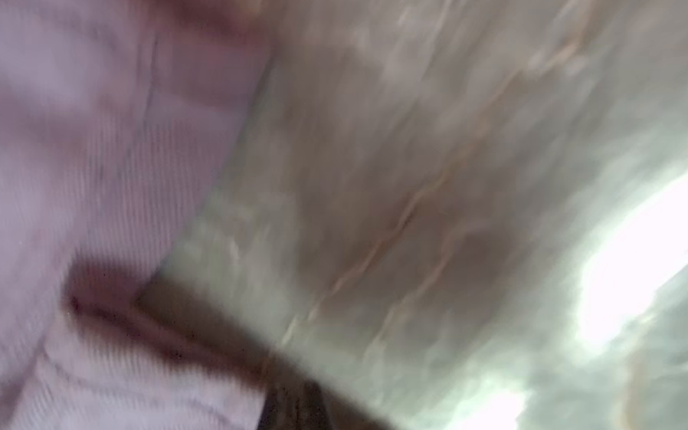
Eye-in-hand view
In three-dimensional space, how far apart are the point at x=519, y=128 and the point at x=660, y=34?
Around 0.026 m
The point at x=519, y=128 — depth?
Around 0.097 m
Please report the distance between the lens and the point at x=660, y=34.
Around 0.089 m
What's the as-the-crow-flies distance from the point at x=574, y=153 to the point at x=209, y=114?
Around 0.070 m
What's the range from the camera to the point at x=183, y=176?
Around 0.111 m
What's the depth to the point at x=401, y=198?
Around 0.104 m
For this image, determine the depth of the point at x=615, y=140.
Around 0.095 m
